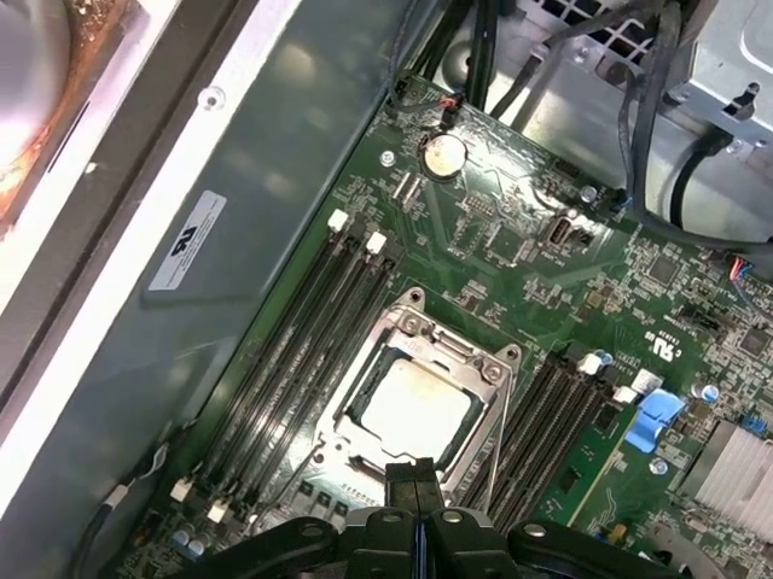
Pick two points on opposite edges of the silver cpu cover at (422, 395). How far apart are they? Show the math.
Actual size: about 8.0 cm
Edges: (376, 475), (458, 334)
Size in the image = sqrt((458 - 376)^2 + (475 - 334)^2) = 163 px
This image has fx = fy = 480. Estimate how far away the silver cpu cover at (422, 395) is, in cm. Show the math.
Depth = focal length * actual size / size in the image = 480 * 8.0 / 163 = 23.6 cm
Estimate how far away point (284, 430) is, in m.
0.24
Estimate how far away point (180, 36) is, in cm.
8.6
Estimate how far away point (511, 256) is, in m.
0.24
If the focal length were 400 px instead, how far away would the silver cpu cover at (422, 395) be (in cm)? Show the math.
Depth = focal length * actual size / size in the image = 400 * 8.0 / 163 = 19.6 cm
